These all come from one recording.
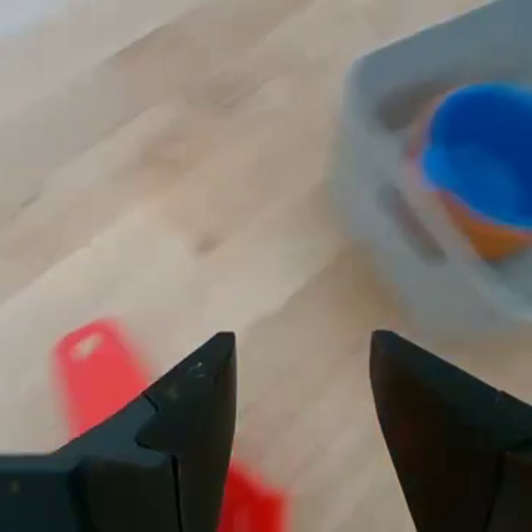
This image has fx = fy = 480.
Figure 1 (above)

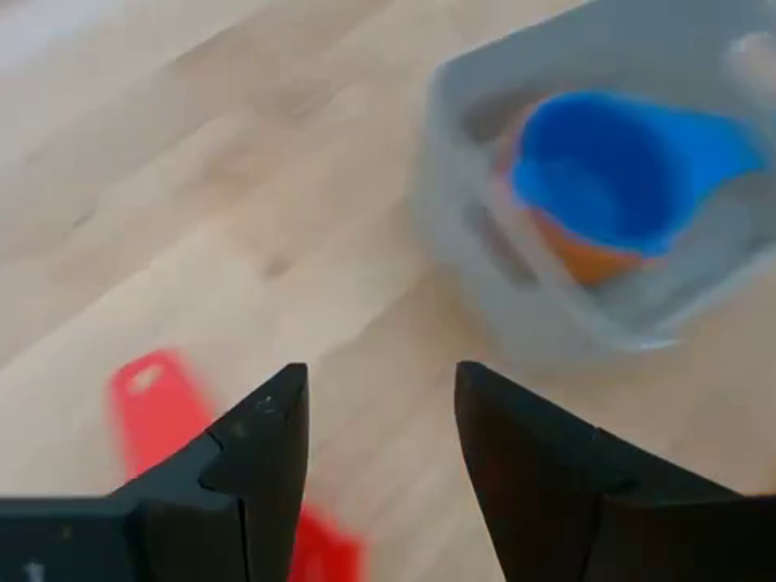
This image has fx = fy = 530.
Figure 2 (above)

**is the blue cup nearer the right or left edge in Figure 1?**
right

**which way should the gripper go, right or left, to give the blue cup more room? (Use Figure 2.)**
left

